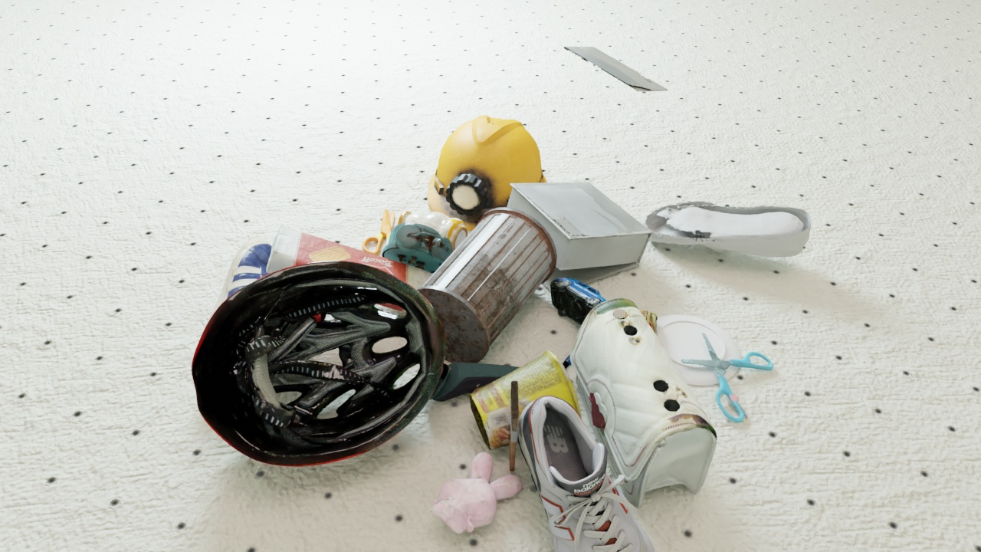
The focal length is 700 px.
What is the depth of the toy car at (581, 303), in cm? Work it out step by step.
Edges: (551, 280), (585, 316)
Physical span across the view ≈ 6.8 cm
Span in the image = √((585 - 551)² + (316 - 280)²) = 50 px
Distance = focal length · physical span / span in the image = 700 · 6.8 / 50 = 95.2 cm
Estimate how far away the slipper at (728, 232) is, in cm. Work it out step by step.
Edges: (645, 224), (809, 234)
Physical span across the view ≈ 25.7 cm
Span in the image = √((809 - 645)² + (234 - 224)²) = 164 px
Distance = focal length · physical span / span in the image = 700 · 25.7 / 164 = 109.7 cm
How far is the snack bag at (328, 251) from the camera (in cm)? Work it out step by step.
Edges: (270, 253), (429, 273)
Physical span across the view ≈ 22.0 cm
Span in the image = √((429 - 270)² + (273 - 253)²) = 160 px
Distance = focal length · physical span / span in the image = 700 · 22.0 / 160 = 96.2 cm
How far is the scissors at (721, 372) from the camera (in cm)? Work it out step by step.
Edges: (702, 333), (769, 370)
Physical span across the view ≈ 9.7 cm
Span in the image = √((769 - 702)² + (370 - 333)²) = 77 px
Distance = focal length · physical span / span in the image = 700 · 9.7 / 77 = 88.2 cm
